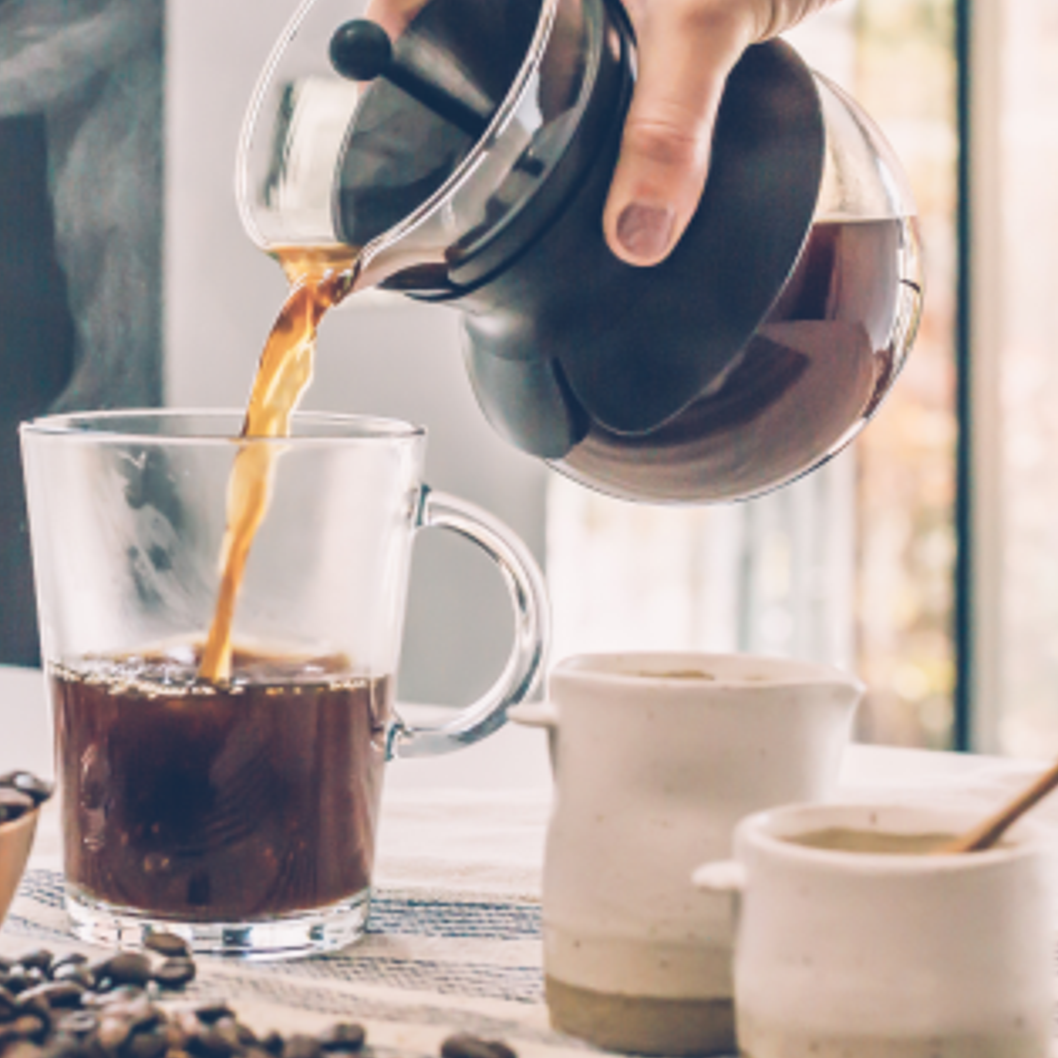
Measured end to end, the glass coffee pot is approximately 14.4 cm.
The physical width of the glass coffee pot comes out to 9.3 cm.
